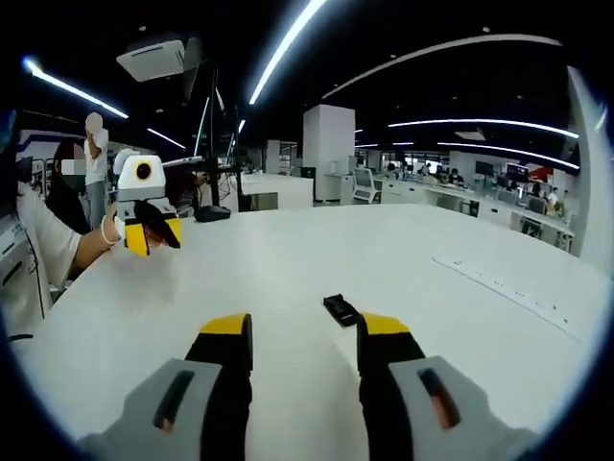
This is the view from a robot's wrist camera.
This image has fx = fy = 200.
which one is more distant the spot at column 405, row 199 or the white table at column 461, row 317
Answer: the spot at column 405, row 199
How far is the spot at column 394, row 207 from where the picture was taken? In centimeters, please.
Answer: around 70.3 cm
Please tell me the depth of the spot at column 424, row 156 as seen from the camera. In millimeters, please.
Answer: around 4399 mm
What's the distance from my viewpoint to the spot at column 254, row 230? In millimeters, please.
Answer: around 419 mm
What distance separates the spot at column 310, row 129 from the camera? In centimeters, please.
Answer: around 524.8 cm
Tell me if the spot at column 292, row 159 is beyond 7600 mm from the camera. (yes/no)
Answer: no
